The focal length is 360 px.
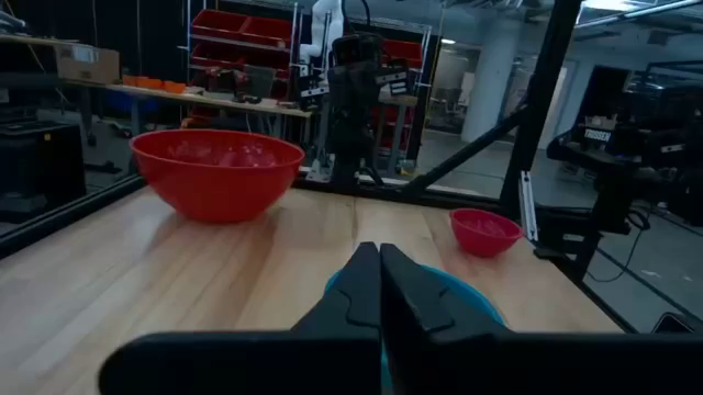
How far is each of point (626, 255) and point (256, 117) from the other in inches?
131.06

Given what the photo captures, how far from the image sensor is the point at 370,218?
65.9cm

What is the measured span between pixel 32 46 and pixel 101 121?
786mm

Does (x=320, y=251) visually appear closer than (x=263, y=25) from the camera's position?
Yes

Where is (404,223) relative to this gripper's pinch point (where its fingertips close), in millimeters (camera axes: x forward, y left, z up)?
(550, -83, -22)

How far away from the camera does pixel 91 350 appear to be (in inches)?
11.51

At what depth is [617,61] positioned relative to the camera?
15.417 ft

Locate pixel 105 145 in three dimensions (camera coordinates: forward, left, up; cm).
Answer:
(330.4, 233.1, 52.5)

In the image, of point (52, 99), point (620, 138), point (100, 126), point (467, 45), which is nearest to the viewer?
point (620, 138)

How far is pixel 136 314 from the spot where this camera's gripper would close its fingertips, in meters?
0.33

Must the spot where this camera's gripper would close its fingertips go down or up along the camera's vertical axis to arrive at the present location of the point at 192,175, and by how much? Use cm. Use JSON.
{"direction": "up", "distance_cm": 5.1}

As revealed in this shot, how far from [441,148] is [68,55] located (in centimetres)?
388.0

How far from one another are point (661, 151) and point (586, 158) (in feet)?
0.42

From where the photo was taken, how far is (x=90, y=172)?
266.9 cm

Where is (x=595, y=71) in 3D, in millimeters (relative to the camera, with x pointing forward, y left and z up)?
(4735, -3250, 1743)

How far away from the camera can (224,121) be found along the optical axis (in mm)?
2768

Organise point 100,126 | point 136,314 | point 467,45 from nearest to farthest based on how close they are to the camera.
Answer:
point 136,314 < point 100,126 < point 467,45

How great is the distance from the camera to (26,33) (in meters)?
2.87

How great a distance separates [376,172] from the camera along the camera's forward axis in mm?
809

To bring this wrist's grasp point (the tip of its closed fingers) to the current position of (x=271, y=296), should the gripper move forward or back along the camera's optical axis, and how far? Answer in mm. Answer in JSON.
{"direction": "forward", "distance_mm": 286}

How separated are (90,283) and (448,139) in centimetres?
506.6

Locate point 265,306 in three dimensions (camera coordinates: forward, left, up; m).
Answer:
(0.379, 0.095, -0.113)

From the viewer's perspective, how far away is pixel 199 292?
0.39 m

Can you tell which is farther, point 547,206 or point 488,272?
point 547,206

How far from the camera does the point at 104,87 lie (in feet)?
7.91

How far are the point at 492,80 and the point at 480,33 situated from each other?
63.5 centimetres
